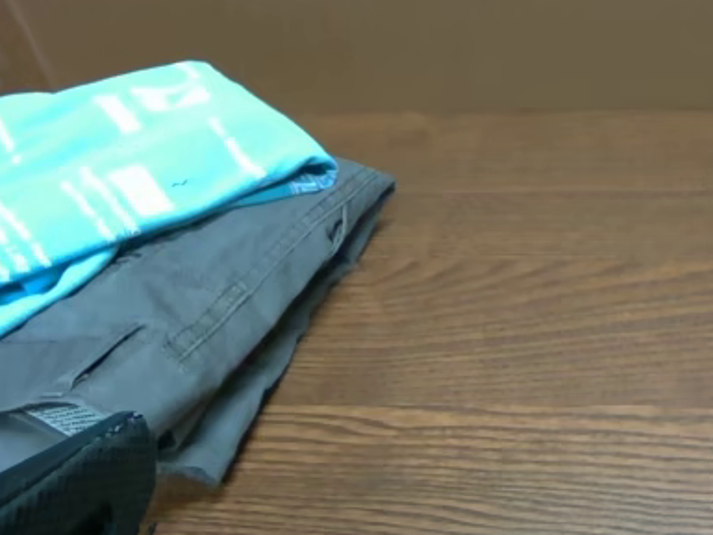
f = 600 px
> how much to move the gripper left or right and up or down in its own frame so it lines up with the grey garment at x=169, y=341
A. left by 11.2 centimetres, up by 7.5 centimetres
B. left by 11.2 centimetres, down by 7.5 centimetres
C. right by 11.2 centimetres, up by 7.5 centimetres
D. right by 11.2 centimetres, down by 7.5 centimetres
B
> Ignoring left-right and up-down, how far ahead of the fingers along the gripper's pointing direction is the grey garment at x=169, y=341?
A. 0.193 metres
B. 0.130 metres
B
